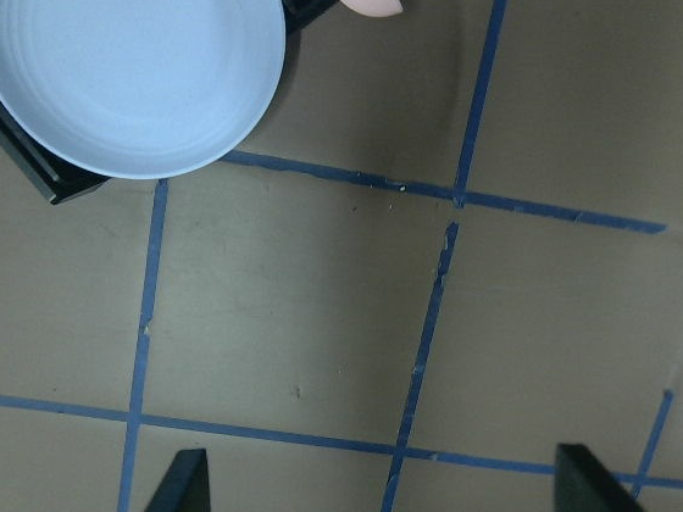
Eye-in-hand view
Input: What is the distance between the camera and the surface at (270, 199) (millimeters)? Roughly is fine. Tell me briefly.
Output: Depth: 462 mm.
Input: Estimate how far from the lens the surface at (632, 218) is. Use millimeters. Roughly is fine. Tell me briefly.
Output: Approximately 485 mm.
Input: What's the range from the camera to the surface at (284, 107) (millimeters)? Roughly is fine. Tell me briefly.
Output: It's roughly 447 mm from the lens.
Input: Depth estimate for the surface at (644, 204), please. Use millimeters. Roughly is fine. Tell me briefly.
Output: Maybe 483 mm.
Input: Please report the distance between the lens and the surface at (350, 144). Use millimeters. Roughly is fine. Tell me briefly.
Output: Close to 455 mm.
Input: How far away from the viewer does the surface at (60, 334) sit (millimeters)? Roughly is fine. Tell me briefly.
Output: It's 474 mm away.
Input: What's the distance to the surface at (216, 107) from the camera position (millimeters)? Roughly is fine. Tell me briefly.
Output: Its depth is about 414 mm.
